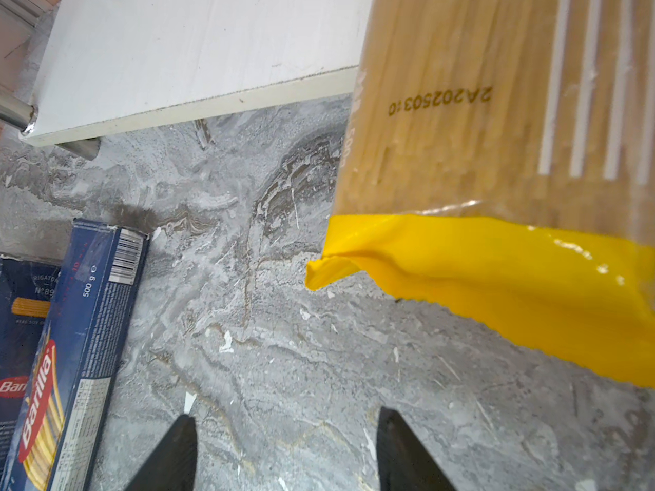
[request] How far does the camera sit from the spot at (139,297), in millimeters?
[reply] 271 millimeters
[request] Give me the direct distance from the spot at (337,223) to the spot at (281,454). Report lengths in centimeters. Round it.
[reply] 14 centimeters
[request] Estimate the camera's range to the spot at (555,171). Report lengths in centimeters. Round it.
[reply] 8 centimeters
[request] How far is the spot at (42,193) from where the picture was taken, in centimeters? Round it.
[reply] 40 centimeters
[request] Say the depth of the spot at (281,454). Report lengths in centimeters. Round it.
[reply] 19 centimeters
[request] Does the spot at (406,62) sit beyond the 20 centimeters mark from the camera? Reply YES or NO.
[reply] NO
